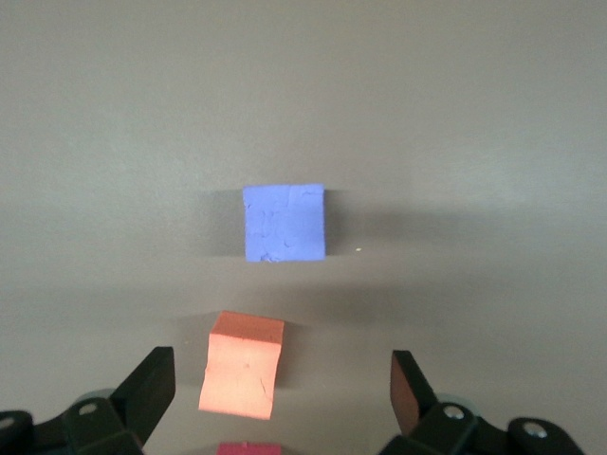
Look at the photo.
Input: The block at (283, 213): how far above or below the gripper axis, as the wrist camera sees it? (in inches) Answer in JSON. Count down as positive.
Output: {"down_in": -2.6}
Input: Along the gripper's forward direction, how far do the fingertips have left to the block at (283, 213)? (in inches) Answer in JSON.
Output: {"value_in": 4.9}
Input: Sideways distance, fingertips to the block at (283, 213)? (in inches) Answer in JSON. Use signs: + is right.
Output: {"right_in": -0.3}
